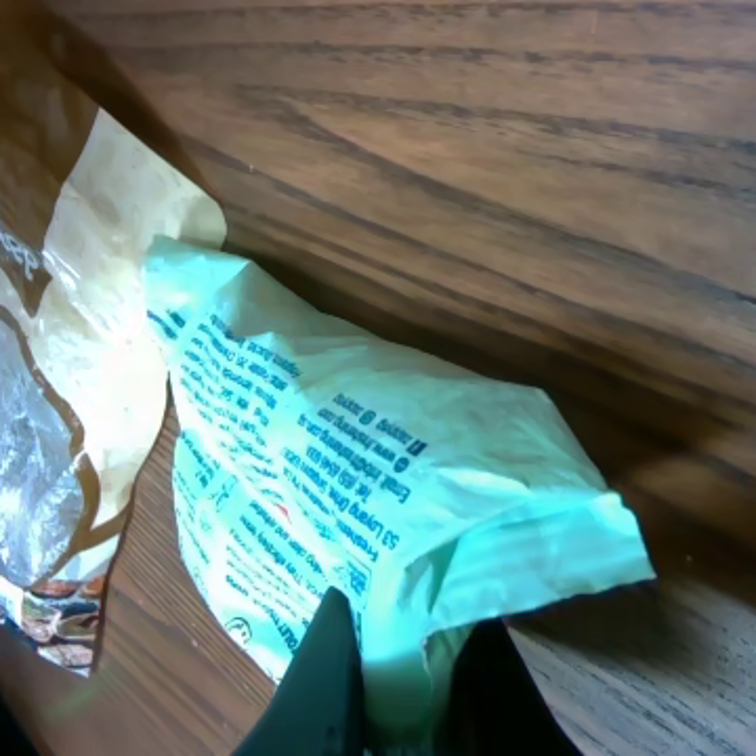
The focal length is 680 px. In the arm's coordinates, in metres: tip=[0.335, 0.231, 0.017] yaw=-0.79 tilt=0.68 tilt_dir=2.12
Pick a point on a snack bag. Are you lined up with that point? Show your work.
Snack bag: at (22, 198)
Spot straight below the gripper: (525, 547)
Offset right in the picture: about -0.141 m
Offset up in the picture: about 0.054 m
Picture right, in the arm's axes = (cos(yaw), sin(yaw)) = (cos(-0.79), sin(-0.79)) = (0.704, -0.710)
Picture up, in the arm's axes = (-sin(yaw), cos(yaw)) = (0.710, 0.704)
Move = offset right * picture right + offset up * picture up = -0.141 * (0.704, -0.710) + 0.054 * (0.710, 0.704) = (-0.061, 0.138) m
New position = tip + move = (0.335, 0.231) + (-0.061, 0.138) = (0.274, 0.369) m
Length of the move = sqrt((-0.061)^2 + 0.138^2) = 0.151 m
Lined up (within 0.02 m)? 0.151 >= 0.02, so no
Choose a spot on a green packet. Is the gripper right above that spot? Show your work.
Green packet: at (385, 475)
Spot straight below the gripper: (525, 547)
Offset right in the picture: about -0.002 m
Offset up in the picture: about 0.023 m
Picture right, in the arm's axes = (cos(yaw), sin(yaw)) = (cos(-0.79), sin(-0.79)) = (0.704, -0.710)
Picture up, in the arm's axes = (-sin(yaw), cos(yaw)) = (0.710, 0.704)
Move = offset right * picture right + offset up * picture up = -0.002 * (0.704, -0.710) + 0.023 * (0.710, 0.704) = (0.015, 0.018) m
New position = tip + move = (0.335, 0.231) + (0.015, 0.018) = (0.350, 0.249) m
Length of the move = sqrt(0.015^2 + 0.018^2) = 0.023 m
Lined up (within 0.02 m)? 0.023 >= 0.02, so no
